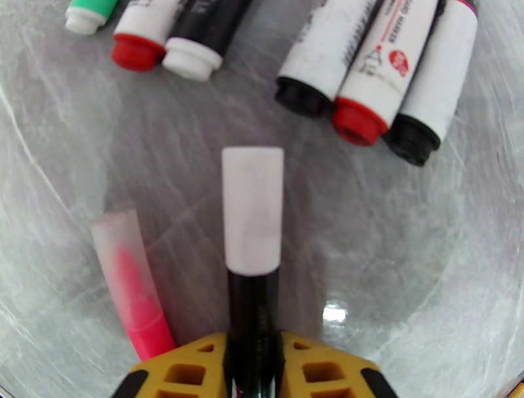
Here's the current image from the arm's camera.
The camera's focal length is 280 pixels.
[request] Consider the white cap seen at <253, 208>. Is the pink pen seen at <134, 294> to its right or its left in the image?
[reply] Left
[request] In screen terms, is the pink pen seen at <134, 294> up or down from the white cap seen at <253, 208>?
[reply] Down
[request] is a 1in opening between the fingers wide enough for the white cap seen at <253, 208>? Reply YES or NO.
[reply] YES
